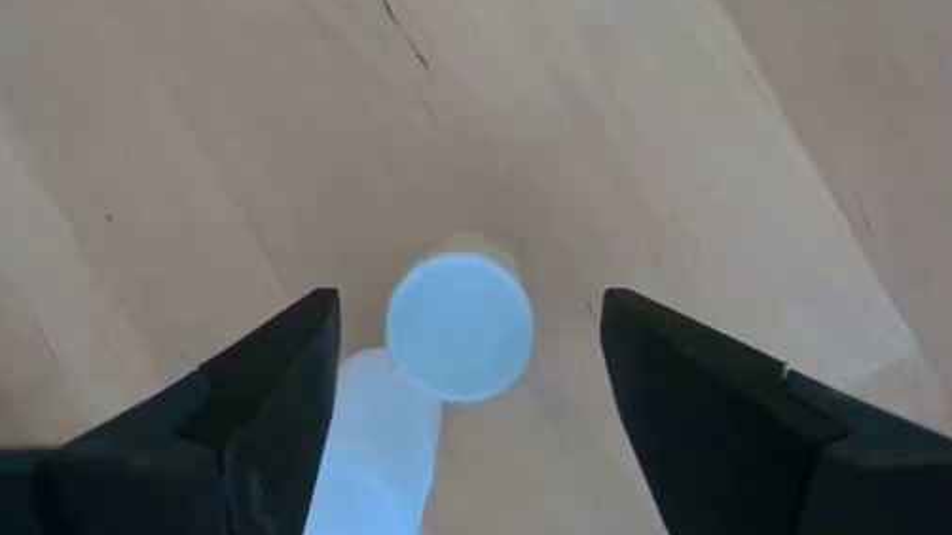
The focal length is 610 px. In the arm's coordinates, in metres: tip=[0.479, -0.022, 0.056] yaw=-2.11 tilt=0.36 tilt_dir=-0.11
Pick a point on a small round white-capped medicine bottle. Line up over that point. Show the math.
Small round white-capped medicine bottle: pixel (461, 329)
Going straight down, the gripper lands at: (479, 315)
Gap right in the picture ≈ -0.003 m
Gap up in the picture ≈ -0.002 m
Picture right, in the arm's axes = (cos(yaw), sin(yaw)) = (cos(-2.11), sin(-2.11)) = (-0.513, -0.858)
Picture up, in the arm's axes = (-sin(yaw), cos(yaw)) = (0.858, -0.513)
Move = gap right · picture right + gap up · picture up = -0.003 · (-0.513, -0.858) + (-0.002) · (0.858, -0.513) = (0.000, 0.004) m
Target = tip + move = (0.479, -0.022) + (0.000, 0.004) = (0.479, -0.018) m
Distance to move = √(0.000² + 0.004²) = 0.004 m
Already lined up (within 0.02 m)? 0.004 < 0.02, so yes
